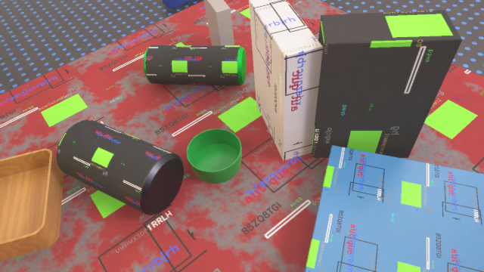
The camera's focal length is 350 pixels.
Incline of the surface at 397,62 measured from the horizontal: 90°
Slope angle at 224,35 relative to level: 90°
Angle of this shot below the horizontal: 49°
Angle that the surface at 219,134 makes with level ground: 86°
